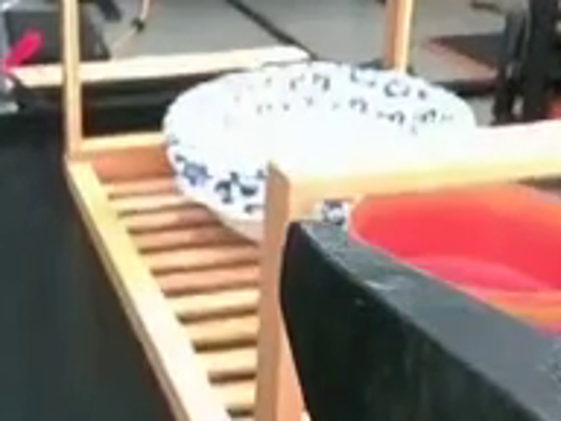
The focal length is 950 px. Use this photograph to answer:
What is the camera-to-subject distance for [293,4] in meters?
3.659

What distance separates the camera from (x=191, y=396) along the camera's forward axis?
0.420 metres

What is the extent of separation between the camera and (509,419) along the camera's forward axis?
7.5cm

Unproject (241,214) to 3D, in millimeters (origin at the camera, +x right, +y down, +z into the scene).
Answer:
(-23, 2, 540)

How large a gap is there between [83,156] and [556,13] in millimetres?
2078

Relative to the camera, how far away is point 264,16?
11.546ft

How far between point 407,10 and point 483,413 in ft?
2.128

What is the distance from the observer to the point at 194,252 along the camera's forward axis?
569 mm

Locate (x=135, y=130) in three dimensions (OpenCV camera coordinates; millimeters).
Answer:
(-113, -63, 759)

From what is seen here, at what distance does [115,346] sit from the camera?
480 millimetres

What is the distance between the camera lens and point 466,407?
0.080 meters

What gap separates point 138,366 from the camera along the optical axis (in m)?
0.466

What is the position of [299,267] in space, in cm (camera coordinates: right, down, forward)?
(0.1, 0.6, 10.7)

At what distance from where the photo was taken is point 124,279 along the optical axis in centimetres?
50.8
